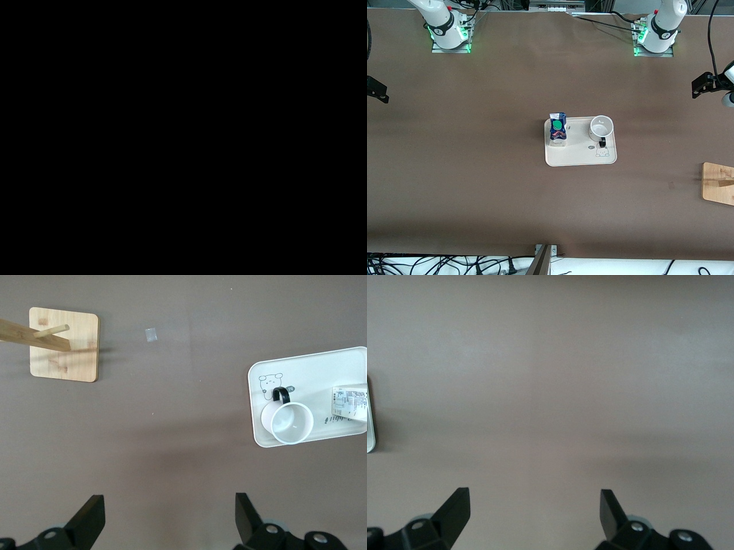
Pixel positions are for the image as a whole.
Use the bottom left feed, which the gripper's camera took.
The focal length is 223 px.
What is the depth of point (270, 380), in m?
0.549
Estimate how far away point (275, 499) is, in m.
0.604
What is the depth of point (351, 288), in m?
0.514
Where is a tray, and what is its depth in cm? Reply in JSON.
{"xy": [311, 369], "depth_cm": 54.5}
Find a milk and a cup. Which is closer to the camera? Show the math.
Milk: pixel (348, 402), depth ≈ 50.7 cm
Cup: pixel (291, 424), depth ≈ 56.9 cm
Depths: 50.7 < 56.9
Closer: milk
